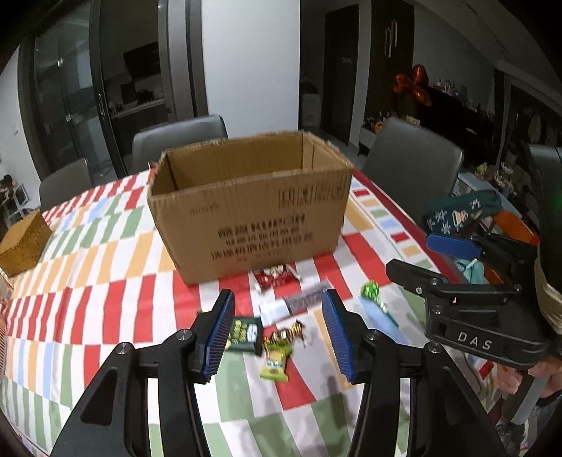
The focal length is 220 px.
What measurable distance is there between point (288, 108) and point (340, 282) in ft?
4.334

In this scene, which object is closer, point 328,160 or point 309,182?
point 309,182

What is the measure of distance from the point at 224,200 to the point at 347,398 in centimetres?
24.9

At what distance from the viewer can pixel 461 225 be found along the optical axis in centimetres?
44.2

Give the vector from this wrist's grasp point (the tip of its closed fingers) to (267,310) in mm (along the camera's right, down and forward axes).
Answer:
(-13, 51, 120)

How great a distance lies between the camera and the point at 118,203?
1.490ft

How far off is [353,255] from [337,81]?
3180 millimetres

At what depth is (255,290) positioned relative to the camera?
284 millimetres

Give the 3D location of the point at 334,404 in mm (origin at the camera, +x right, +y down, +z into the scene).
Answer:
(60, 177, 176)

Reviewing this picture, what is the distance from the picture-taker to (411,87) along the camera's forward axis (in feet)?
5.462

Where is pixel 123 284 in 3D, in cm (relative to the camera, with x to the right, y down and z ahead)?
(-25.4, 7.4, 28.2)

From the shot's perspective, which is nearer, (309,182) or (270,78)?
(309,182)

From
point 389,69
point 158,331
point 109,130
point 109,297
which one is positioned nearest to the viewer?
point 158,331

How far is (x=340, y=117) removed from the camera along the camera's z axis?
2619 millimetres

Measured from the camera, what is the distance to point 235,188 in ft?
0.660

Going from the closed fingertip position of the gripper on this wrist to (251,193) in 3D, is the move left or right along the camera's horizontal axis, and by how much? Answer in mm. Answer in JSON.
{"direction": "left", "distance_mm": 26}

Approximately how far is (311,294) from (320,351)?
0.073m

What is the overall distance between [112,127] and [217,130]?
1.101m

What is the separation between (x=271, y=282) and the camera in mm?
280

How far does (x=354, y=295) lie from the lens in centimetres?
27.6

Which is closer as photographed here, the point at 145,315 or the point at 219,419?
the point at 219,419

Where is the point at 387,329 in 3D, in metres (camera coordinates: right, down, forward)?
(0.140, 0.116, 0.236)

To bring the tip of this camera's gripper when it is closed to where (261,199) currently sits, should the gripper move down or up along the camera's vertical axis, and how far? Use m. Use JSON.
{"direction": "up", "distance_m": 0.075}

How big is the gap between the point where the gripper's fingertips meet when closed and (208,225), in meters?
0.127

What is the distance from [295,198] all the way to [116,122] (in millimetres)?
3606

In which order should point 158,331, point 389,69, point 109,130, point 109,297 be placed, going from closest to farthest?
point 158,331
point 109,297
point 109,130
point 389,69

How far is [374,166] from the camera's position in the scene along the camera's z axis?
2.558ft
